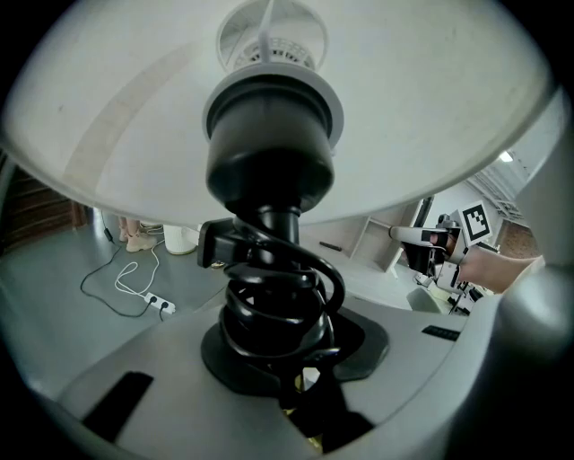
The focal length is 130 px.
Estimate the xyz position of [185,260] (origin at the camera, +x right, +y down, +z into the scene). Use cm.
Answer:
(-87.3, 27.4, 96.9)

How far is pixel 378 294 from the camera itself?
1.883 ft

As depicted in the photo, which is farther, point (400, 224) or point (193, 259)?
point (193, 259)

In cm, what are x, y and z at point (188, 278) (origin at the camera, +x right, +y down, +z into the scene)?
(-73.9, 36.8, 84.1)

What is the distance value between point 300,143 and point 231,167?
0.029m

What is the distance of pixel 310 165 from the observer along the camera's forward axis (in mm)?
50

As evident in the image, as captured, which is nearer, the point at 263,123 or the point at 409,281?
the point at 263,123

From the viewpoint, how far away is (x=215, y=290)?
82.6cm

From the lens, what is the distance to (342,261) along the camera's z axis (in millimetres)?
766

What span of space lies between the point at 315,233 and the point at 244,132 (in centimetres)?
96.7

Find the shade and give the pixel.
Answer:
(431, 118)

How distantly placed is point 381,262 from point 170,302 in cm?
141.9

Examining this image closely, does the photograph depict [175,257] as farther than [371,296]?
Yes

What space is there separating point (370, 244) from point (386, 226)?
0.586ft

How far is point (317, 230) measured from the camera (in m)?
0.979

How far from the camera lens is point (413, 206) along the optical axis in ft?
2.101

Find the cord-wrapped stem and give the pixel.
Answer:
(278, 359)

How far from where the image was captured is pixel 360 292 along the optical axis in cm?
57.3

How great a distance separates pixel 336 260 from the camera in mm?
769
